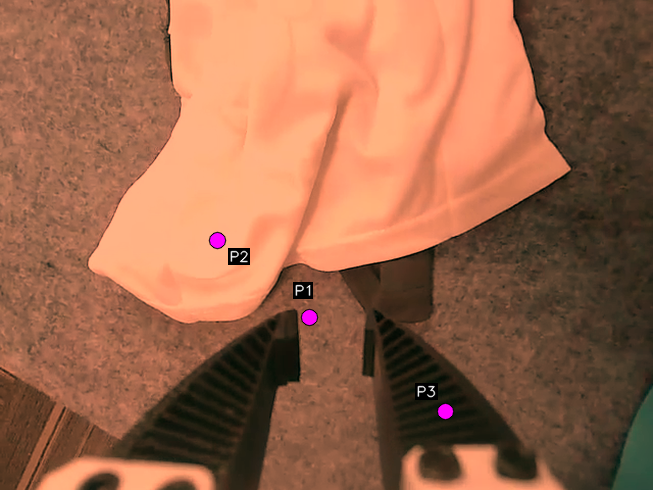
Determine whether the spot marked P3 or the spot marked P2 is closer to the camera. The spot marked P3.
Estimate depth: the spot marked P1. Around 258 millimetres.
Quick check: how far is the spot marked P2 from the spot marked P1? Around 68 millimetres.
